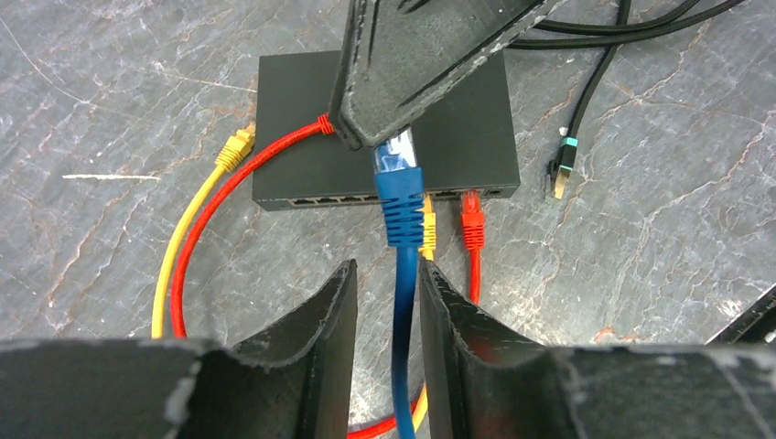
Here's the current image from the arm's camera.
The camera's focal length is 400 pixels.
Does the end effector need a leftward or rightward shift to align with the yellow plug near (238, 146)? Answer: left
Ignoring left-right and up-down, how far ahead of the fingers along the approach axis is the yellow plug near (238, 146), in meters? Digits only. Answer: 0.120
